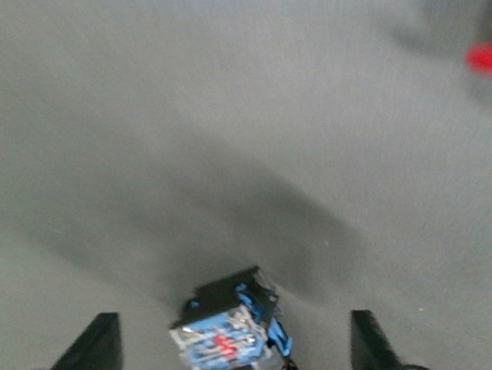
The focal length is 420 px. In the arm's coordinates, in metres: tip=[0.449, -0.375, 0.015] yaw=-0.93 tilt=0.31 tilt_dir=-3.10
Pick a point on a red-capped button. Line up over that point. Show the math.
Red-capped button: at (230, 337)
Going straight down, the gripper lands at: (237, 341)
Error right in the image ≈ 0.000 m
Error up in the image ≈ 0.009 m
Image right, in the arm's axes = (cos(yaw), sin(yaw)) = (cos(-0.93), sin(-0.93)) = (0.598, -0.802)
Image up, in the arm's axes = (-sin(yaw), cos(yaw)) = (0.802, 0.598)
Move = error right × image right + error up × image up = 0.000 × (0.598, -0.802) + 0.009 × (0.802, 0.598) = (0.007, 0.005) m
New position = tip + move = (0.449, -0.375) + (0.007, 0.005) = (0.456, -0.370) m
Length of the move = √(0.007² + 0.005²) = 0.009 m
Lined up to begin with (within 0.02 m)? 0.009 < 0.02, so yes
